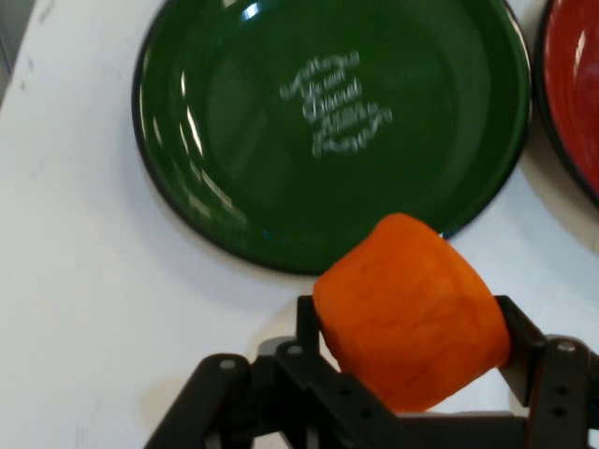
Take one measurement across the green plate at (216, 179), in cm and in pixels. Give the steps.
Actual size ≈ 21.5 cm
Opposite edges: (137, 137), (526, 137)
Apparent size = 526 - 137 = 389 px
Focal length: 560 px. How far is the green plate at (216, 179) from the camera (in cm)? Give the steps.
Depth = focal length · actual size / apparent size = 560 · 21.5 / 389 = 31.0 cm
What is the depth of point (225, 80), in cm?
35.3
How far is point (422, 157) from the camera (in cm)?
33.2
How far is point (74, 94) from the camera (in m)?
0.37
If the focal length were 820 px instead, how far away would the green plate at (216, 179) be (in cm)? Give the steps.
Depth = focal length · actual size / apparent size = 820 · 21.5 / 389 = 45.3 cm
